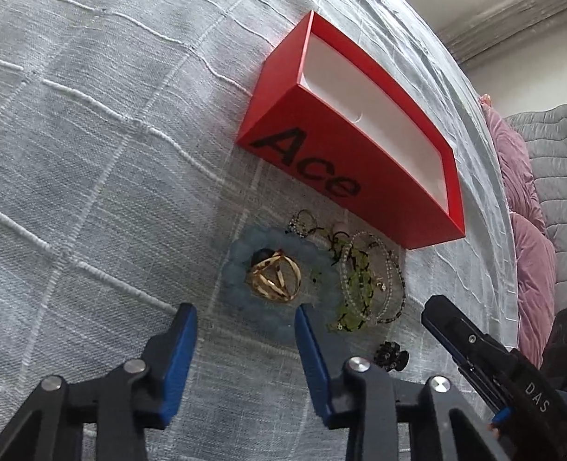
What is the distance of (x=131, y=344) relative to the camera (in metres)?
0.090

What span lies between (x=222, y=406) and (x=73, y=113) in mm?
148

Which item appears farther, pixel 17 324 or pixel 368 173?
pixel 368 173

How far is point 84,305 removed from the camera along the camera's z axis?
0.272ft

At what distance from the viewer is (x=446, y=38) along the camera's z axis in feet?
5.465

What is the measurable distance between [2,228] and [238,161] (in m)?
0.117

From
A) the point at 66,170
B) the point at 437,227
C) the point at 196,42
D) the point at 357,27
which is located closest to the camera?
the point at 66,170

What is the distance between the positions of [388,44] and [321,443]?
20.54 inches

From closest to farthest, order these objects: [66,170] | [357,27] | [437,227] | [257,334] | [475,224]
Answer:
[66,170] → [257,334] → [437,227] → [357,27] → [475,224]

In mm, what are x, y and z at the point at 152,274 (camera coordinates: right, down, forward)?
(-51, 17, 103)

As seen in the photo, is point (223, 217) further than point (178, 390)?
Yes

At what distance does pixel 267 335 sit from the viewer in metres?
0.130

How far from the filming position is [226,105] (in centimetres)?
15.1

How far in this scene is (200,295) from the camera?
11.4 centimetres

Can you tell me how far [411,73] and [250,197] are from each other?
1.410 ft

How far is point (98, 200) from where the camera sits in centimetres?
9.5

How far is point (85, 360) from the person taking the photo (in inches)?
3.03

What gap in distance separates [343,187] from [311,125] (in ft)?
0.167

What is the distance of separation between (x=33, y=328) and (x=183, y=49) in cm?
16.6

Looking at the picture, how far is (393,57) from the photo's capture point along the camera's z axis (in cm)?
37.6

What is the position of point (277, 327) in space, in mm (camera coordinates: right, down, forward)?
(-2, 48, 135)

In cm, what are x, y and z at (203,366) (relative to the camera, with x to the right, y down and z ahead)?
(-3.2, 5.7, 10.7)

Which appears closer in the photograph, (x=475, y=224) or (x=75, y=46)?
(x=75, y=46)
